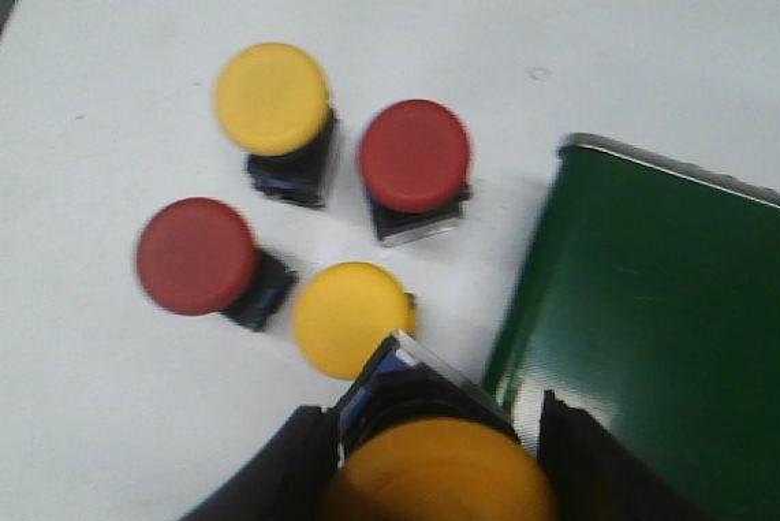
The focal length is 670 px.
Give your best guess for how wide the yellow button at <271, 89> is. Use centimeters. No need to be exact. 4 cm or so.
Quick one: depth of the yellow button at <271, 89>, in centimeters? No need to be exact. Looks like 22 cm.
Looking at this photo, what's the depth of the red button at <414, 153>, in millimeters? About 223 mm.
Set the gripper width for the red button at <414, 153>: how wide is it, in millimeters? I'd put it at 36 mm.
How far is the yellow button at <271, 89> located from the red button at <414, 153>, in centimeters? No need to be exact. Around 5 cm, point to point.
